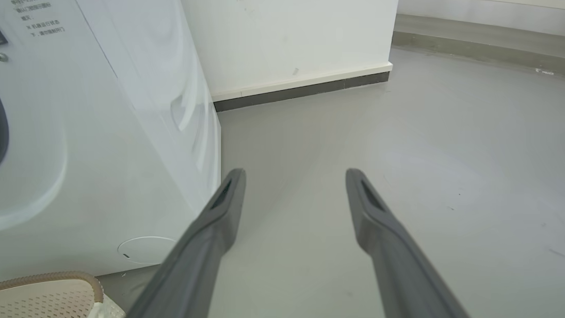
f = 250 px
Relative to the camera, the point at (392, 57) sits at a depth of 1174 millimeters.
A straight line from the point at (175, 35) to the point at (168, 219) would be 382 millimeters long.
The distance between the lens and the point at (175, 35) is 546 millimeters.
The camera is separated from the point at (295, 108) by 962 millimeters.
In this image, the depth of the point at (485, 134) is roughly 755 millimeters.
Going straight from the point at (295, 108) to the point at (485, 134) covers 625 millimeters.
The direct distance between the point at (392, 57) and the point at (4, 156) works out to 1307 millimeters.
